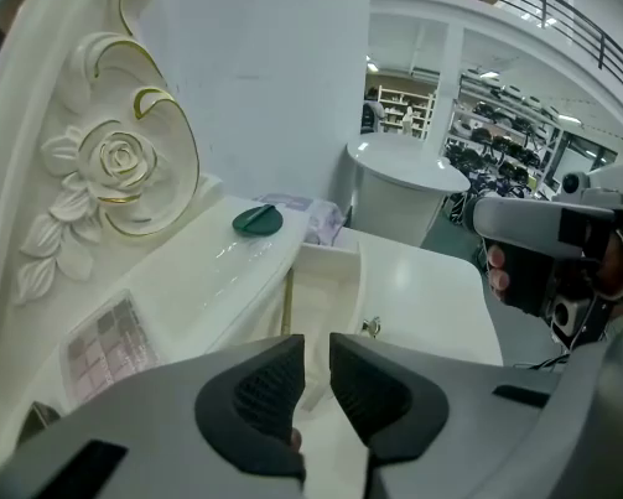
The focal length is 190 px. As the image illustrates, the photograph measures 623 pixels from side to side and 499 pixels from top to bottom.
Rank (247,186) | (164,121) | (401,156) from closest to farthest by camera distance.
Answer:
1. (164,121)
2. (247,186)
3. (401,156)

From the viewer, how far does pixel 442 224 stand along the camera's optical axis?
5.760 feet

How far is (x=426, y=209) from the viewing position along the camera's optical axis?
28.16 inches

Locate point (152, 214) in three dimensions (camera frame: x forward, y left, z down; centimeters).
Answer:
(15.7, 16.1, -3.4)

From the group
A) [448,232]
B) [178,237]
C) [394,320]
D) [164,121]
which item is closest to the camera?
[164,121]

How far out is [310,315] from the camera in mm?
223

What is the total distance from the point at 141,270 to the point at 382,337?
266 mm

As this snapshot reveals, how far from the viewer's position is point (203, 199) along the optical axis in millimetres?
212

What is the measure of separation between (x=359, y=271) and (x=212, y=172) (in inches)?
9.61

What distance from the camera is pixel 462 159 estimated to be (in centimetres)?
253.2

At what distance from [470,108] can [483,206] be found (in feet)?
12.687

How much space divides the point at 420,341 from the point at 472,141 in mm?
3891

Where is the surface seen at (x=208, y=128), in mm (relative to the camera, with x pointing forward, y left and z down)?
(214, 143, -167)

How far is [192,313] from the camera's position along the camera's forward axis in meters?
0.123

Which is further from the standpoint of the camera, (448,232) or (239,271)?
(448,232)

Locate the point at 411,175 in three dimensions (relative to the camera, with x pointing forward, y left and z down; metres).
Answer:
(0.643, -0.387, -0.287)

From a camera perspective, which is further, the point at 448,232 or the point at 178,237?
the point at 448,232

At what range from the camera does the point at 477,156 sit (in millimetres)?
2325

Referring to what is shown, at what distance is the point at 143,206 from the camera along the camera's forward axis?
5.65 inches

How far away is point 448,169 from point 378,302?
903mm

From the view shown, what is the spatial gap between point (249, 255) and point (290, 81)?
1.369 ft

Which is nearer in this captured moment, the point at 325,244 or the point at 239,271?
the point at 239,271

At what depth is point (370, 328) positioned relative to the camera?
0.547ft
